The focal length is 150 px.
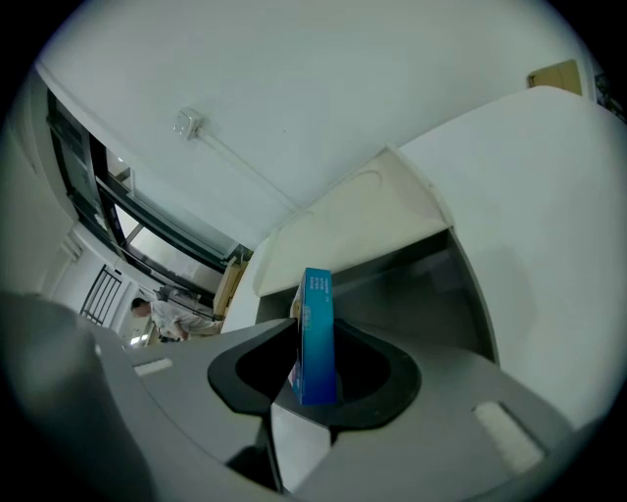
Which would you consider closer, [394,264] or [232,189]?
[394,264]

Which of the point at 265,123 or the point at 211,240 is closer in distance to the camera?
the point at 265,123

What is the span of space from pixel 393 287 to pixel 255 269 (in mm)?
526

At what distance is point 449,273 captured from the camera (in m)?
0.10

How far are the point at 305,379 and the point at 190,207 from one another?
811 mm

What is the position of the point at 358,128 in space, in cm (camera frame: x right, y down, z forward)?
(12.5, -33.5, 33.9)

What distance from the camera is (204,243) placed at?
4.497 ft

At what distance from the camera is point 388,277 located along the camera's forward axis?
148mm

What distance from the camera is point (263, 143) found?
0.39m

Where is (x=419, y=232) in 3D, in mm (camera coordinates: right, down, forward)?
(67, -10, 81)

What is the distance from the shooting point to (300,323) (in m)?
0.10

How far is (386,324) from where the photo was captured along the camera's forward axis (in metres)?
0.12

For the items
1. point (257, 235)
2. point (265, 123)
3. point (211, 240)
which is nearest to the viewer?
point (265, 123)

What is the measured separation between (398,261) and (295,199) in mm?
472

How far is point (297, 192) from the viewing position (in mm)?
517

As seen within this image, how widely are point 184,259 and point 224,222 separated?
2.67 meters

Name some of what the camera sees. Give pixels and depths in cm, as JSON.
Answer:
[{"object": "open box", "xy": [344, 226], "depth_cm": 14.5}]

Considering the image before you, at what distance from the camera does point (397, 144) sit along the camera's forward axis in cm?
35.0
